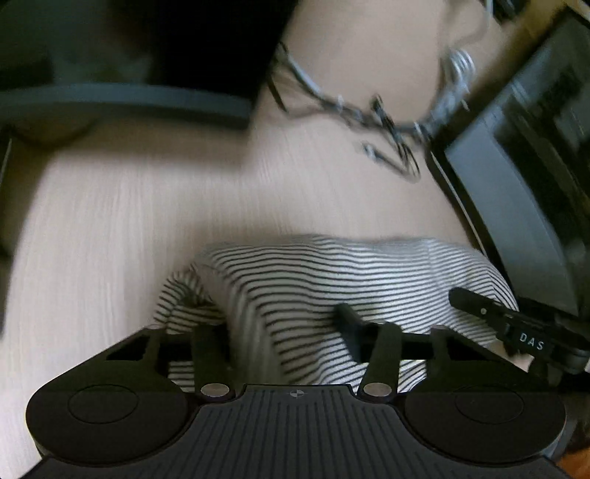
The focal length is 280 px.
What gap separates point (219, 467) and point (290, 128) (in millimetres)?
338

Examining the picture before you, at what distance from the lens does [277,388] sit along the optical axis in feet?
0.20

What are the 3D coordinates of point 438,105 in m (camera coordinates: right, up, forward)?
(0.249, 0.233, 0.390)

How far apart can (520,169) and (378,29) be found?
0.28 m

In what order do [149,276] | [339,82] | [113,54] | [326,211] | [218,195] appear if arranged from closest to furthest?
[113,54] < [149,276] < [218,195] < [326,211] < [339,82]

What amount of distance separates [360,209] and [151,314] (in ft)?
0.76

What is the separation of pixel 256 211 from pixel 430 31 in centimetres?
36.6

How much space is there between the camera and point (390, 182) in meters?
0.35

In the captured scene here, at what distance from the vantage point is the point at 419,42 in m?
0.30

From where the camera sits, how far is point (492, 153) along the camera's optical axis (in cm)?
31.8

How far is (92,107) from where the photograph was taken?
0.348 feet

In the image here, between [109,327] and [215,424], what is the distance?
0.14 meters

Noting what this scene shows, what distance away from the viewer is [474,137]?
0.34 metres

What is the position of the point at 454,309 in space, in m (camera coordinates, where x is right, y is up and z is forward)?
(0.131, -0.057, 0.195)

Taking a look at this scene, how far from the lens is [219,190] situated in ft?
0.76

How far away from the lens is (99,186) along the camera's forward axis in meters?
0.18

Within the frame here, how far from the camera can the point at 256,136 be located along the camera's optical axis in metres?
0.29

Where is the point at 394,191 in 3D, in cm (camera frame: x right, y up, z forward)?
(13.2, 6.5, 34.6)

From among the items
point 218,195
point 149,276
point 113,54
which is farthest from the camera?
point 218,195

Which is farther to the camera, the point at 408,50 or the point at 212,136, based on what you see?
the point at 408,50

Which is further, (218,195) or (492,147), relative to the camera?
(492,147)

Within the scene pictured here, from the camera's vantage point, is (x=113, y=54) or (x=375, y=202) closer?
(x=113, y=54)

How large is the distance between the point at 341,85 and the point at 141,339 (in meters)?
0.41
